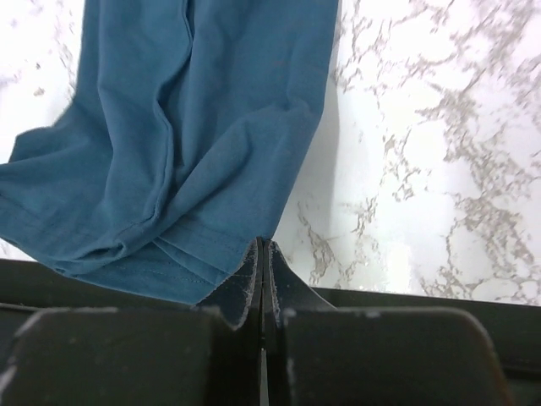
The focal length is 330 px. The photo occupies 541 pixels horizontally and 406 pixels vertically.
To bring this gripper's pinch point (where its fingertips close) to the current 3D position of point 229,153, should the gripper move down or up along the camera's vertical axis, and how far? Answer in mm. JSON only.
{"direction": "up", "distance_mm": 49}

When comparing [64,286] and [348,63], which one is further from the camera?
[64,286]

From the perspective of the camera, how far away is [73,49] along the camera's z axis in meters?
0.274

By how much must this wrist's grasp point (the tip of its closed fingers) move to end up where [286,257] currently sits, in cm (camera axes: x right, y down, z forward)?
(1.3, 1.4, 6.3)

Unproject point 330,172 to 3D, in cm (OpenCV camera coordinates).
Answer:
(4.0, -2.0, 21.3)

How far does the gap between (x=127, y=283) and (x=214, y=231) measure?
0.061 m

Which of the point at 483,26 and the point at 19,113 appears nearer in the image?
the point at 483,26

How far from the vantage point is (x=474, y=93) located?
200 millimetres

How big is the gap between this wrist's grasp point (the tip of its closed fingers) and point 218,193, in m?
0.056

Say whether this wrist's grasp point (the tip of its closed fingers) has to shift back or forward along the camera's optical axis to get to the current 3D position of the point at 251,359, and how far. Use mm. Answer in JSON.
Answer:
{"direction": "back", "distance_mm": 97}

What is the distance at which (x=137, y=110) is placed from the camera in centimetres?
22.4

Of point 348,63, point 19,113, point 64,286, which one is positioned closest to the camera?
point 348,63

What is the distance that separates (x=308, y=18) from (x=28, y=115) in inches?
9.51

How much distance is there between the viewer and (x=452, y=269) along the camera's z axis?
190 mm

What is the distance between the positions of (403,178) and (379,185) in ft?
0.048

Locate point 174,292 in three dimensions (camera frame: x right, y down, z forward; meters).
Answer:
(-0.055, 0.052, 0.193)

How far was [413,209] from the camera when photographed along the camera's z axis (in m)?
0.199

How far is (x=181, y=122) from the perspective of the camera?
0.218m

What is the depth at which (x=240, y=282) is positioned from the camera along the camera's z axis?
0.319 feet

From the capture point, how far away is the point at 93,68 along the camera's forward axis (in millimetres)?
246

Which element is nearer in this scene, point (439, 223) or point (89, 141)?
point (439, 223)

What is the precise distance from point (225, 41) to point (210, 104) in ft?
0.155

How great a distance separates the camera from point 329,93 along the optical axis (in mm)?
220

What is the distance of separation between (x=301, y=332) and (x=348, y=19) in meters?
0.243

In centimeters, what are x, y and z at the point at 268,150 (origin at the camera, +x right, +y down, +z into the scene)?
(0.0, -3.0, 18.5)

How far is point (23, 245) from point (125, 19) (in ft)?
0.570

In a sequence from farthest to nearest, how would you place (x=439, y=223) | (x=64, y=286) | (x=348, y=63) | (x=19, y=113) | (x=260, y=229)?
1. (x=19, y=113)
2. (x=64, y=286)
3. (x=348, y=63)
4. (x=439, y=223)
5. (x=260, y=229)
